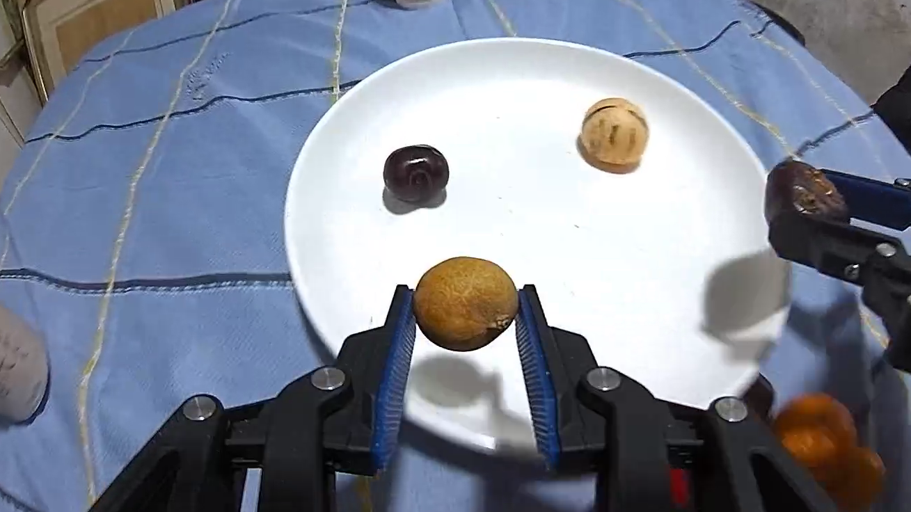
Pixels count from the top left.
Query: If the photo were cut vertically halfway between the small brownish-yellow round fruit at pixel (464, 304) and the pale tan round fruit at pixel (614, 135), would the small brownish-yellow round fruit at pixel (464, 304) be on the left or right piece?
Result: Left
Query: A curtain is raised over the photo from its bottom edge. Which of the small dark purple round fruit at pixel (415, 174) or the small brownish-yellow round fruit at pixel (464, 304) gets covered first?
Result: The small brownish-yellow round fruit
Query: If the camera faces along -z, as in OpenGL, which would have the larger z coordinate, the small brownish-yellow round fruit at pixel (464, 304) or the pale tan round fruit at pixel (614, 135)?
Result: The small brownish-yellow round fruit
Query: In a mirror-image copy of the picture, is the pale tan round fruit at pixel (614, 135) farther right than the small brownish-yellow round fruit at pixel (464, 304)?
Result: No
